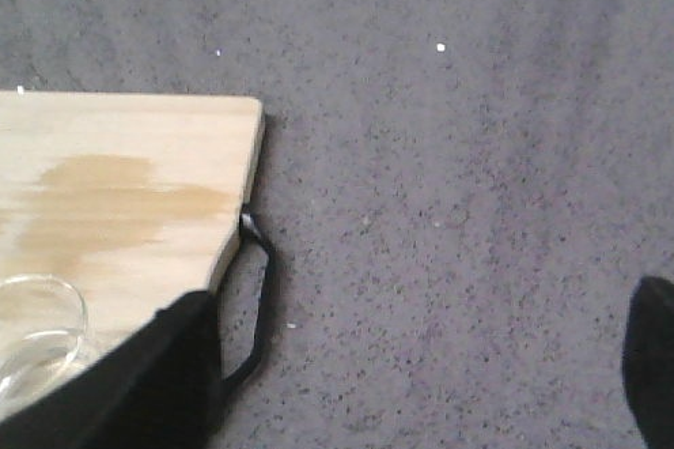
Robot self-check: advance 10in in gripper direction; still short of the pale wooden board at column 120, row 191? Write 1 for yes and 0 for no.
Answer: 0
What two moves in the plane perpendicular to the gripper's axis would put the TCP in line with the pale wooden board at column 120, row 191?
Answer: left 6.0in, then down 2.6in
